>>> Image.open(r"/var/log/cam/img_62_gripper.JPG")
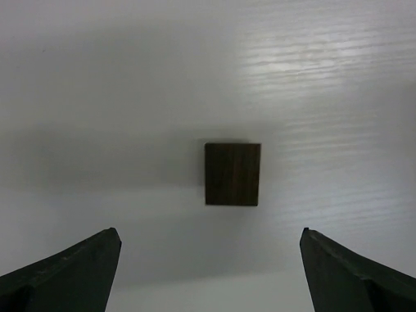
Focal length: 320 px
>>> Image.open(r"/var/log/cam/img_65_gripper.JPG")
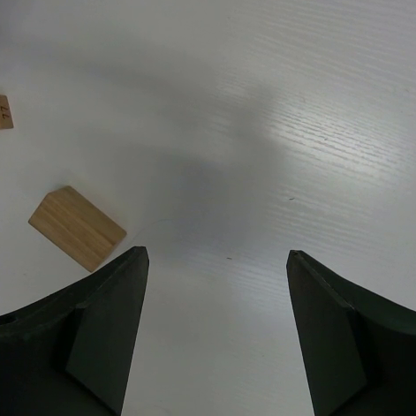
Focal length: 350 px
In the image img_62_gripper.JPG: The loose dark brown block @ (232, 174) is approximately 2.9 cm in width.
